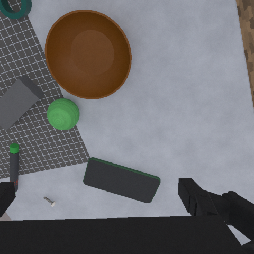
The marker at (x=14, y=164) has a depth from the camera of 0.525 m.
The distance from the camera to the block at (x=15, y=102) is 0.442 m.
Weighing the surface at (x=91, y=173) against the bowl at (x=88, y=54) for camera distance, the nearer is the bowl at (x=88, y=54).
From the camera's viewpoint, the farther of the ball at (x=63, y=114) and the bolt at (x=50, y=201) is the bolt.
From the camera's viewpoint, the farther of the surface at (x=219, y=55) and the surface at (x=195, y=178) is the surface at (x=195, y=178).
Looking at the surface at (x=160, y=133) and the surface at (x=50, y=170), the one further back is the surface at (x=50, y=170).
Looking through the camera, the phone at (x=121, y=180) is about 0.525 m away.
